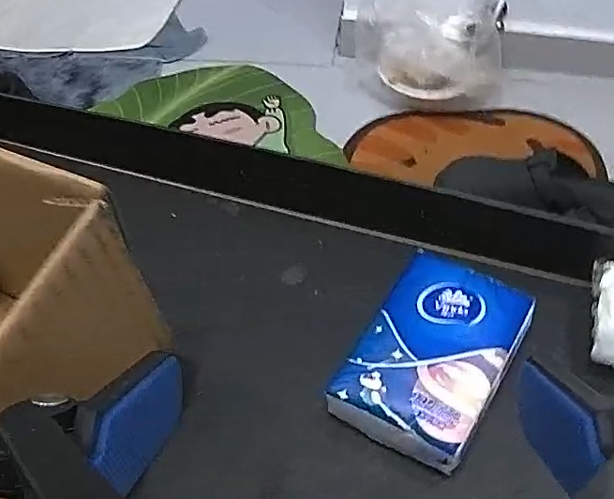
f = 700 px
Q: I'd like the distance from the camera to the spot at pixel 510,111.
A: 105.6 cm
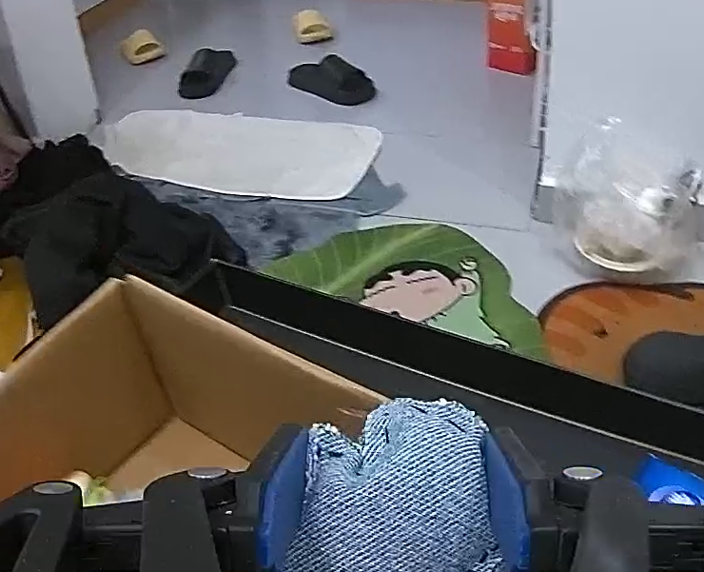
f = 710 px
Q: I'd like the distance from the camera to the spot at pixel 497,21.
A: 161.9 cm
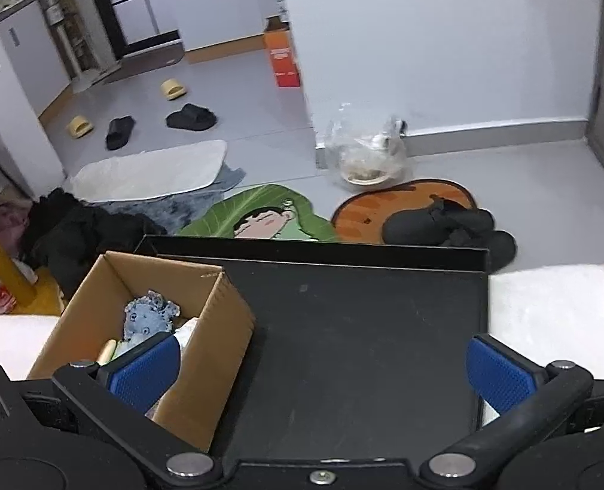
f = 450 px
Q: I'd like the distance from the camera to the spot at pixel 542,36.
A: 100.0 cm
